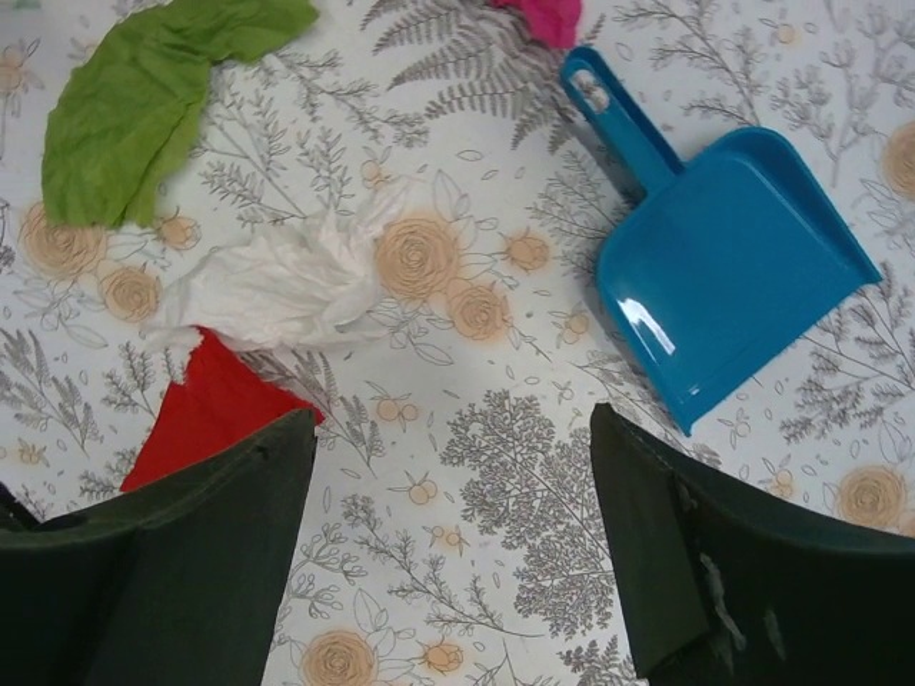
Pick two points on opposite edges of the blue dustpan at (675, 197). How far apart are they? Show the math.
True size ≈ 18.3 cm
Edges: (575, 50), (780, 351)
Size in the image = √((780 - 575)² + (351 - 50)²) = 364 px
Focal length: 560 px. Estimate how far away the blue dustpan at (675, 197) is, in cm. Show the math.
Distance = focal length × true size / size in the image = 560 × 18.3 / 364 = 28.2 cm
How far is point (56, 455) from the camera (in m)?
0.282
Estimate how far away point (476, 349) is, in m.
0.287
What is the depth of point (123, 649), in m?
0.067
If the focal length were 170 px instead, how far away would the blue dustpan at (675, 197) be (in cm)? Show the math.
Distance = focal length × true size / size in the image = 170 × 18.3 / 364 = 8.5 cm
